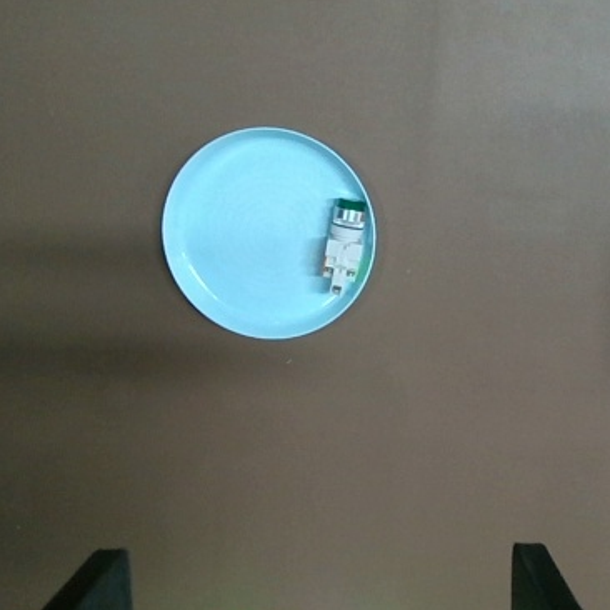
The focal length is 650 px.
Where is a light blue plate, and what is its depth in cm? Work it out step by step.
Position in the image: (250, 202)
Endpoints: (162, 233), (375, 233)
Size in pixels = 375 − 162 = 213 px
Physical size ≈ 18.6 cm
Distance = focal length × physical size ÷ size in pixels = 650 × 18.6 ÷ 213 = 56.8 cm
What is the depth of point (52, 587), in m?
0.682
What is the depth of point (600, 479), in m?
0.647
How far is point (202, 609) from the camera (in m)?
0.690
